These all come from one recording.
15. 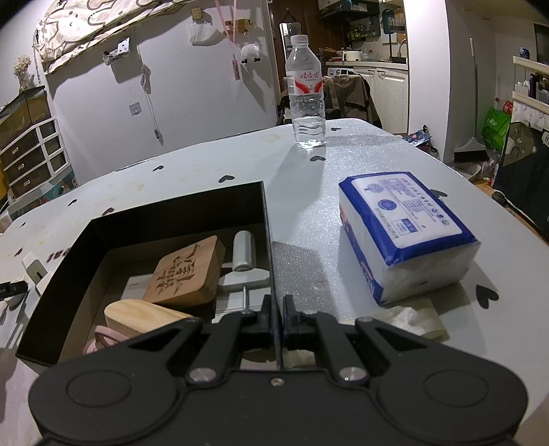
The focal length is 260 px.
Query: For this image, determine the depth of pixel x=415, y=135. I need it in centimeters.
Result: About 148.0 cm
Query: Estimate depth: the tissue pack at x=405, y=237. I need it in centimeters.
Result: About 16.2 cm
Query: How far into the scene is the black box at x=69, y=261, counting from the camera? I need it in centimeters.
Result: About 17.8 cm
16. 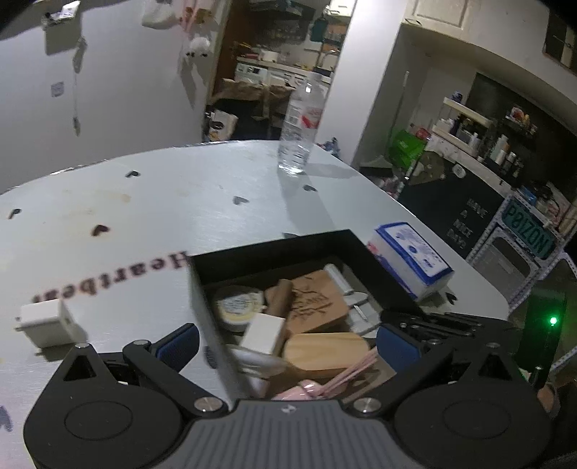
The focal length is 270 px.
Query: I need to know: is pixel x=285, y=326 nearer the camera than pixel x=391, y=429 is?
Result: No
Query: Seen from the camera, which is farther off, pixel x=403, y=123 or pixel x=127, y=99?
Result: Pixel x=403, y=123
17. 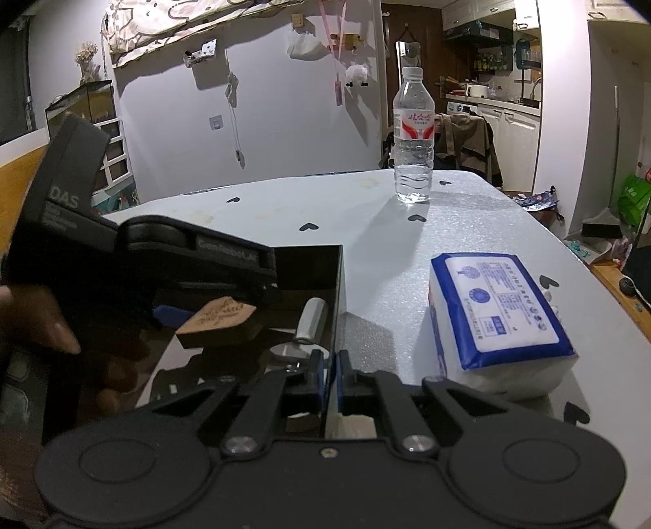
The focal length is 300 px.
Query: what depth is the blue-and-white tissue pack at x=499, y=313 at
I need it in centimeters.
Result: About 17.6 cm
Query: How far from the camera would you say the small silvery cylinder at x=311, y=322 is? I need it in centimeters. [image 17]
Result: About 22.5 cm
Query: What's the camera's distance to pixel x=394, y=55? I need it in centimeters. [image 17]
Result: About 247.4 cm
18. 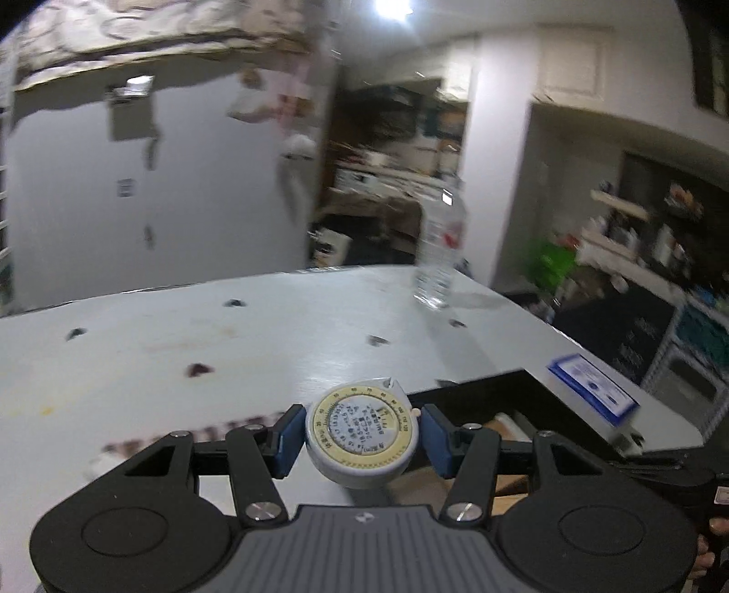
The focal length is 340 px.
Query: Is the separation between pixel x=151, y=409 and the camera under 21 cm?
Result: No
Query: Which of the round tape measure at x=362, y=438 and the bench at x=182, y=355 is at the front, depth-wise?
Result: The round tape measure
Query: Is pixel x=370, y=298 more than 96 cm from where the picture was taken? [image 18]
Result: No
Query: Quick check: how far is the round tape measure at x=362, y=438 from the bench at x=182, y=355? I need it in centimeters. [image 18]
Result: About 31.4 cm
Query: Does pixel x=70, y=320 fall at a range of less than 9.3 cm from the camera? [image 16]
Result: No
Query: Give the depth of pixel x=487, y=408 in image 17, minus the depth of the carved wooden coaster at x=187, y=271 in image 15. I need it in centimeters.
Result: -12.9 cm
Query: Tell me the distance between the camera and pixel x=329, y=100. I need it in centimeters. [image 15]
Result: About 102.2 cm
